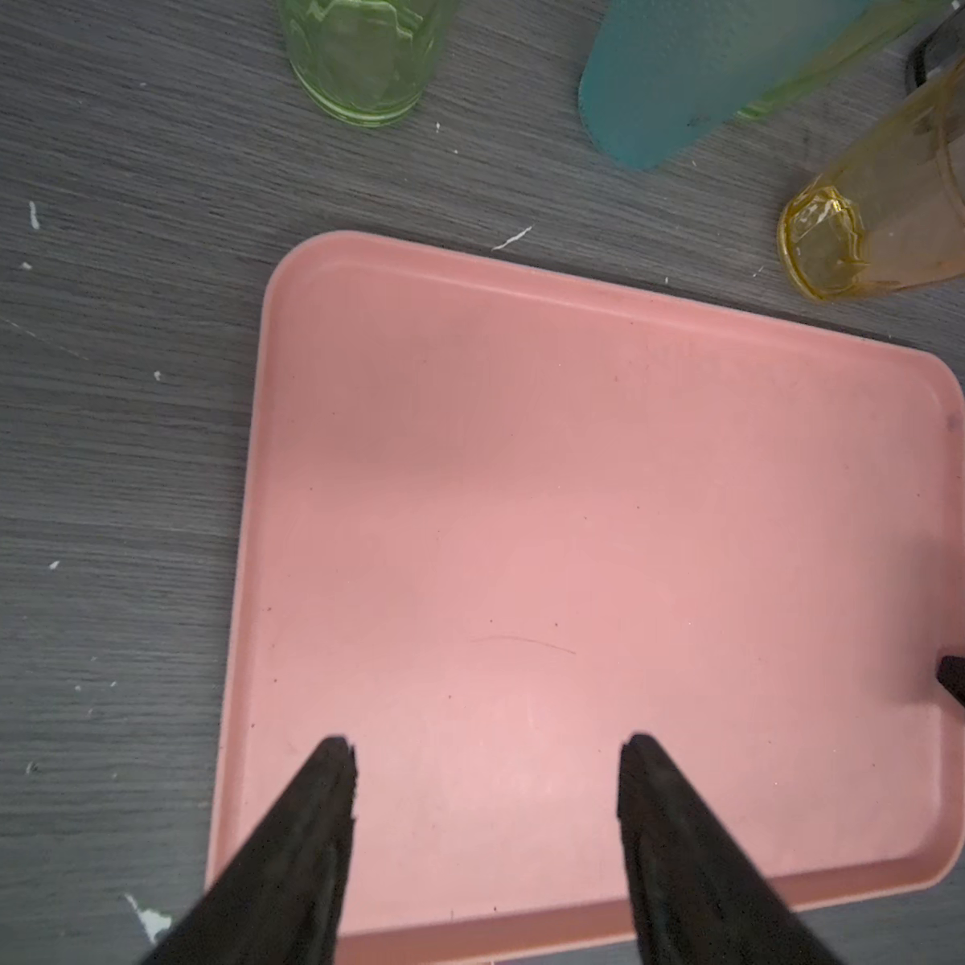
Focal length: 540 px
left or right to line up w/ the salmon-pink tray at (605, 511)?
1: right
2: left
Answer:
1
what's the forward distance to the salmon-pink tray from the fingertips along the gripper's axis
1: 344 mm
2: 233 mm
3: 158 mm
4: 107 mm
Answer:
3
Side offset from my fingertips to the green tumbler?
1: right by 42 mm
2: left by 42 mm
Answer:
2
how far forward must the claw go to be level with the green tumbler
1: 1792 mm
2: 867 mm
3: 203 mm
4: 420 mm
Answer:
3
Using the camera on the wrist, should the hand be nudged up or down to point right at the green tumbler?
1: up
2: down
Answer:
1
